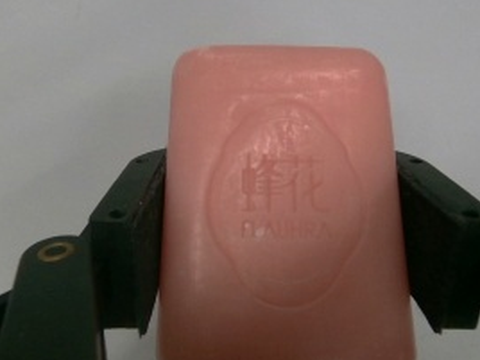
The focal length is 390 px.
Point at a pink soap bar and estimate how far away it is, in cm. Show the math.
Location: (283, 291)
Edge pixels: (165, 208), (398, 208)
Span in pixels = 398 - 165 = 233 px
Real span ≈ 4.9 cm
Depth = focal length × real span / span in pixels = 390 × 4.9 / 233 = 8.2 cm
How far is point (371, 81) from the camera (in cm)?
8.6
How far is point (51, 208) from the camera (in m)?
0.141
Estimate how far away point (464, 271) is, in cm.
6.9
